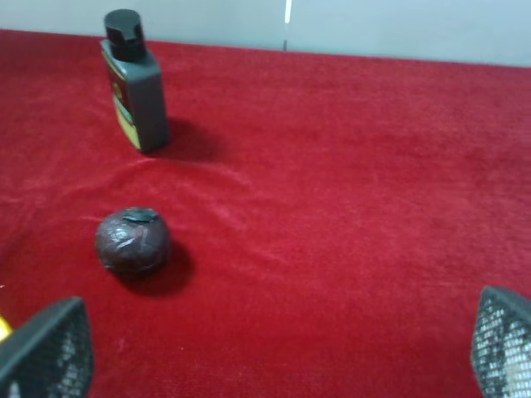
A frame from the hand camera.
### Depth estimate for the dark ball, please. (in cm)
38

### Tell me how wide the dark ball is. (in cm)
6

